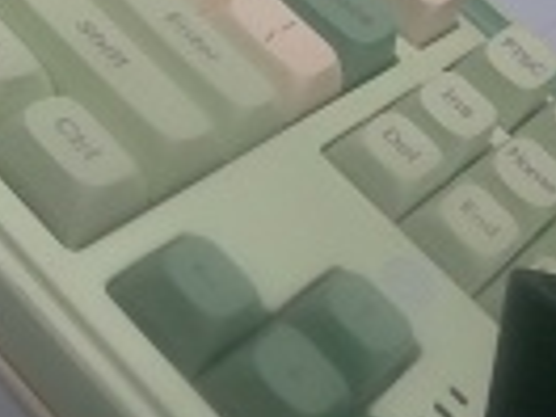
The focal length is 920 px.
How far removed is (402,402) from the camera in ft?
0.479

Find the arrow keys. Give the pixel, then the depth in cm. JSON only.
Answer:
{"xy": [292, 368], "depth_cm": 13.1}

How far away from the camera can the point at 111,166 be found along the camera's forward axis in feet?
0.459

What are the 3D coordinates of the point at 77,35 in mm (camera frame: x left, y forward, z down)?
(34, 154, -29)

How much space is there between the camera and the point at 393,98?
0.635 feet

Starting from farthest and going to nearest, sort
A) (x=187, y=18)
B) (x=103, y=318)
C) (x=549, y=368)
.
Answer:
1. (x=187, y=18)
2. (x=103, y=318)
3. (x=549, y=368)

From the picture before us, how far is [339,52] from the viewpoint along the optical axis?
18.9cm

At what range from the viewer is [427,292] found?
16.4 centimetres

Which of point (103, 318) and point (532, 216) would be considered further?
point (532, 216)

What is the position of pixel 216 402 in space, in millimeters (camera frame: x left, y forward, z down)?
(9, 129, 28)

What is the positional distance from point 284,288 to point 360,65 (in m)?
0.059

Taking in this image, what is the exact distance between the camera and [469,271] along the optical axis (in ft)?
0.552

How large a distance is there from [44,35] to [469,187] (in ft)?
0.266

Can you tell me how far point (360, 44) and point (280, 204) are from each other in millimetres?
44

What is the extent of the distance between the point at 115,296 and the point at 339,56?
79mm

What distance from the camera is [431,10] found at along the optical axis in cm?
20.6

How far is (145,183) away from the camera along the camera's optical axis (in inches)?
5.78

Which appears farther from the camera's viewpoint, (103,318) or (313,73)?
(313,73)
